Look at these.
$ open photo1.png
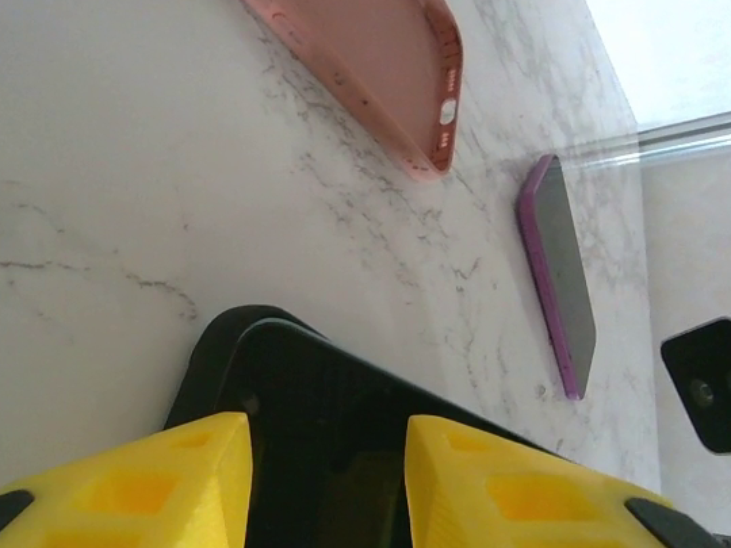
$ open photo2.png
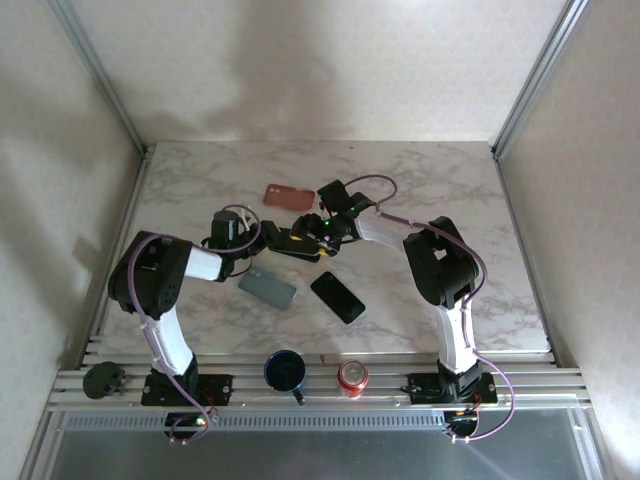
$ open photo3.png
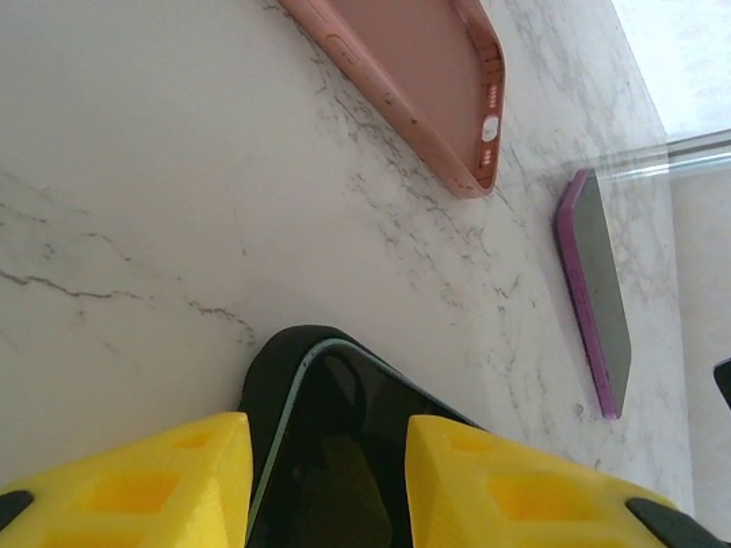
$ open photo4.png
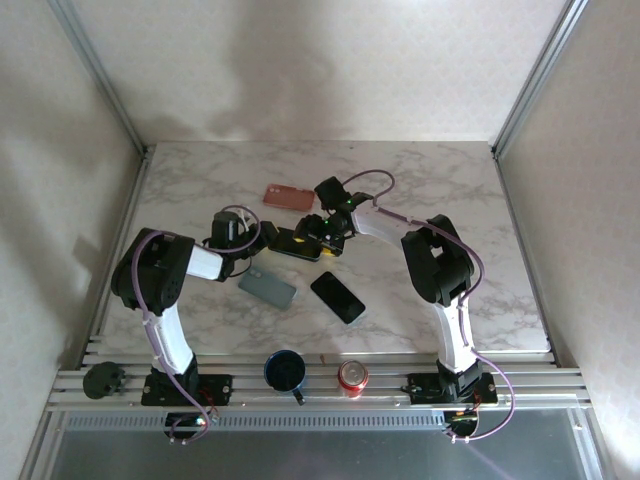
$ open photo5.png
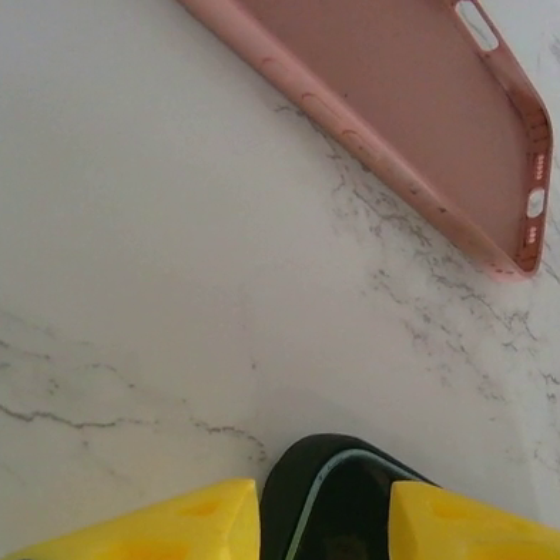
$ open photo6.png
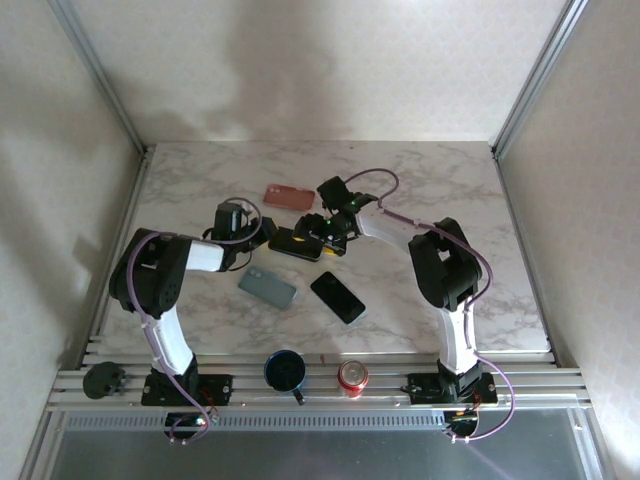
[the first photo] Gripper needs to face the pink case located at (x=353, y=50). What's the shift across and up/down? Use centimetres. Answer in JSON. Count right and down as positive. {"right_cm": 0.6, "down_cm": -5.3}
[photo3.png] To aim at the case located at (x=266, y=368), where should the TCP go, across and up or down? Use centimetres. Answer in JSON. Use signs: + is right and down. {"right_cm": -1.3, "down_cm": -0.3}
